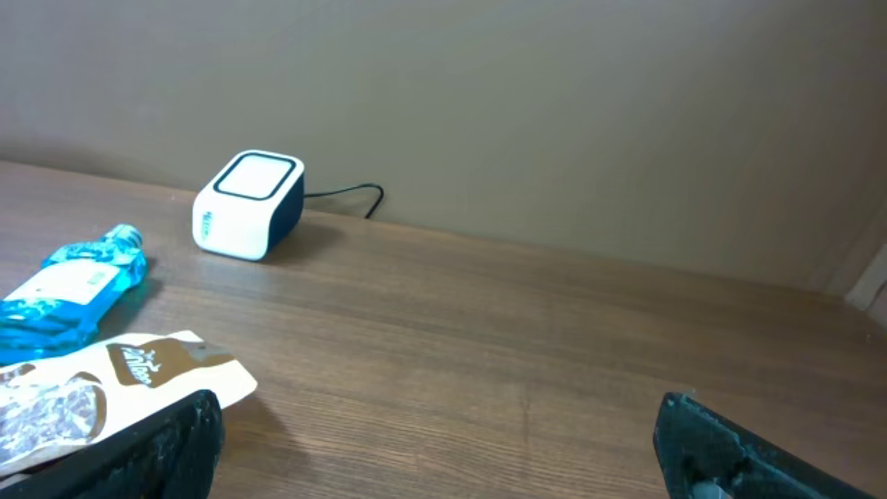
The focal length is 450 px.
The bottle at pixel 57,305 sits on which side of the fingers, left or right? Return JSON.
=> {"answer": "left"}
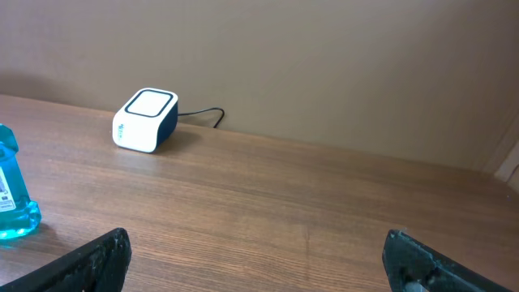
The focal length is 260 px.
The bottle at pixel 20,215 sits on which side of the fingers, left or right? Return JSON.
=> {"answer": "left"}
